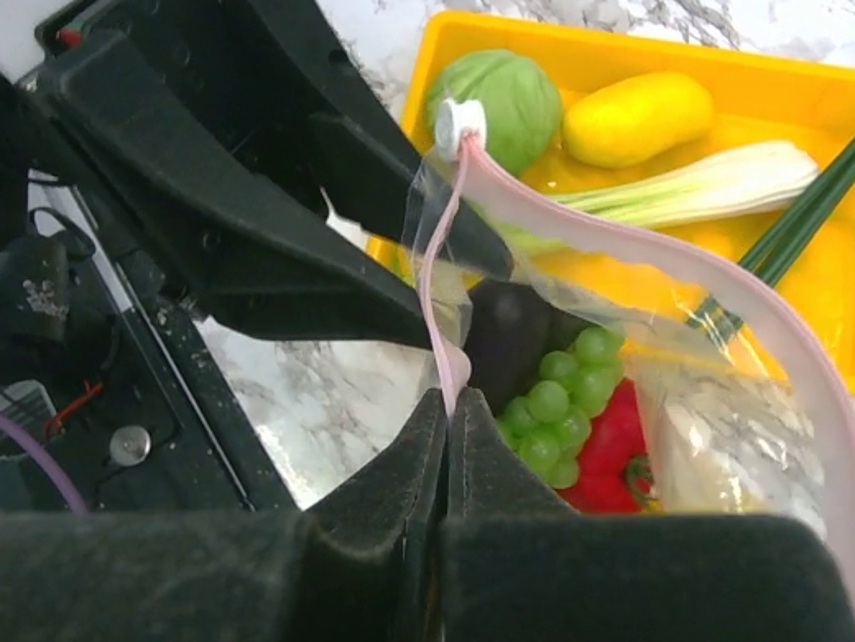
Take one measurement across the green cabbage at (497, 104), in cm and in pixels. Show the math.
Actual size ≈ 9.5 cm
Opposite edges: (437, 76), (556, 132)
Apparent size = √((556 - 437)² + (132 - 76)²) = 132 px
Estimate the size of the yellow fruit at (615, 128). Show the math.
Actual size ≈ 11.4 cm
Opposite edges: (566, 151), (705, 89)
Apparent size = √((705 - 566)² + (151 - 89)²) = 152 px
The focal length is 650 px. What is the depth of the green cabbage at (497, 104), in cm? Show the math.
Distance = focal length · actual size / apparent size = 650 · 9.5 / 132 = 46.8 cm
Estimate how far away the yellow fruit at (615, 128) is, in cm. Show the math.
Distance = focal length · actual size / apparent size = 650 · 11.4 / 152 = 48.8 cm
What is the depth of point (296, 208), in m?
0.177
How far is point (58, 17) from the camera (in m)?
0.158
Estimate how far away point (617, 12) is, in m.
0.571
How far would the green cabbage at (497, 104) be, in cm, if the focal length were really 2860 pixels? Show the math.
Distance = focal length · actual size / apparent size = 2860 · 9.5 / 132 = 205.8 cm
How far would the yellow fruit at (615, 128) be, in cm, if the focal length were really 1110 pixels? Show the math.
Distance = focal length · actual size / apparent size = 1110 · 11.4 / 152 = 83.2 cm
